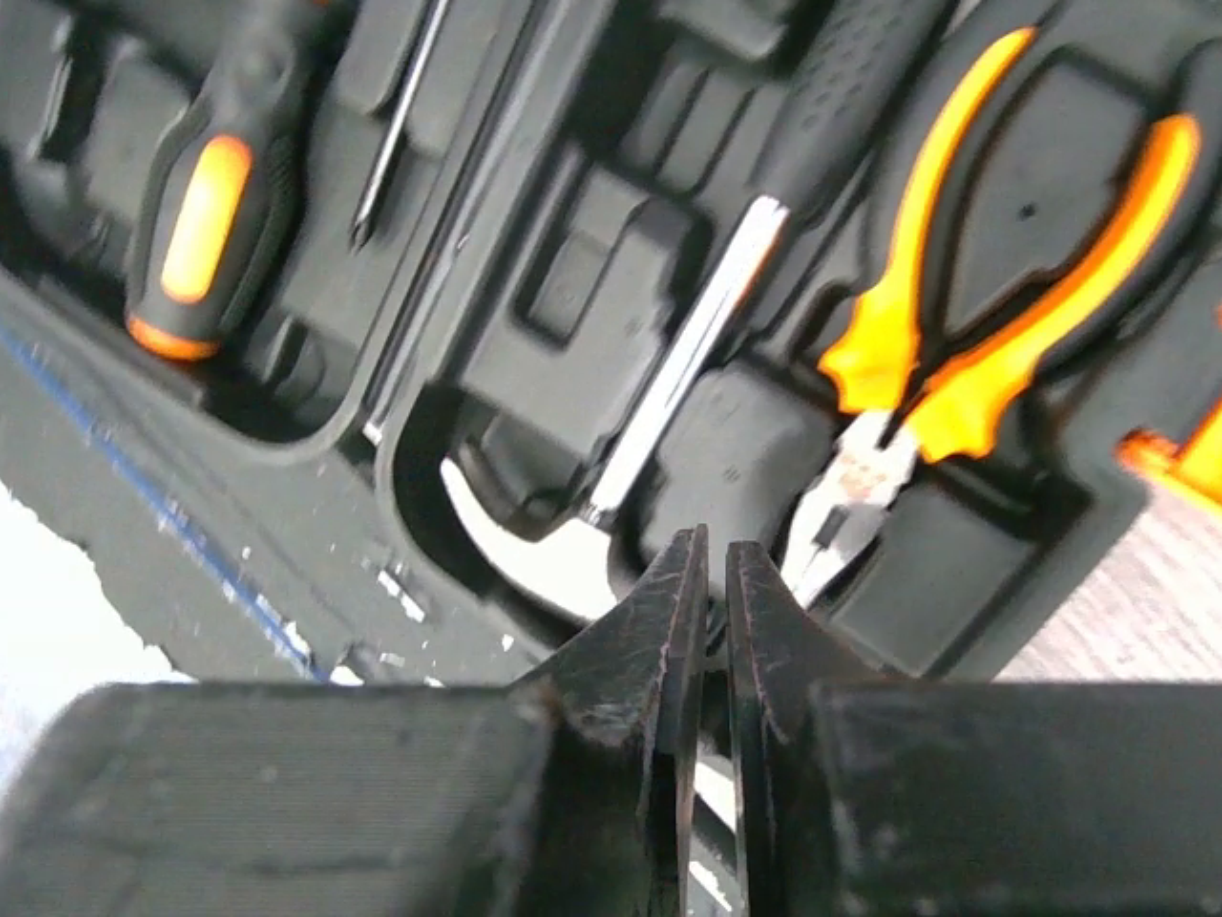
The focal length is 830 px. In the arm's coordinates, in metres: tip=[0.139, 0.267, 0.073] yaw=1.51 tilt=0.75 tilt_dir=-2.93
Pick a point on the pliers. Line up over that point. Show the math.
Pliers: pixel (925, 402)
Going straight down, the gripper lands at: (756, 512)
Gap right in the image ≈ 0.034 m
Gap up in the image ≈ 0.026 m
Image right, in the arm's axes = (cos(yaw), sin(yaw)) = (cos(1.51), sin(1.51)) = (0.061, 0.998)
Image up, in the arm's axes = (-sin(yaw), cos(yaw)) = (-0.998, 0.061)
Move = gap right * image right + gap up * image up = 0.034 * (0.061, 0.998) + 0.026 * (-0.998, 0.061) = (-0.024, 0.036) m
New position = tip + move = (0.139, 0.267) + (-0.024, 0.036) = (0.115, 0.303) m
Length of the move = sqrt((-0.024)^2 + 0.036^2) = 0.043 m
Lined up to begin with (within 0.02 m)? 0.043 >= 0.02, so no
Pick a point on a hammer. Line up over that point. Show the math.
Hammer: pixel (806, 142)
Going straight down, the gripper lands at: (756, 512)
Gap right in the image ≈ 0.010 m
Gap up in the image ≈ 0.077 m
Image right, in the arm's axes = (cos(yaw), sin(yaw)) = (cos(1.51), sin(1.51)) = (0.061, 0.998)
Image up, in the arm's axes = (-sin(yaw), cos(yaw)) = (-0.998, 0.061)
Move = gap right * image right + gap up * image up = 0.010 * (0.061, 0.998) + 0.077 * (-0.998, 0.061) = (-0.076, 0.015) m
New position = tip + move = (0.139, 0.267) + (-0.076, 0.015) = (0.063, 0.282) m
Length of the move = sqrt((-0.076)^2 + 0.015^2) = 0.077 m
Lined up to begin with (within 0.02 m)? 0.077 >= 0.02, so no
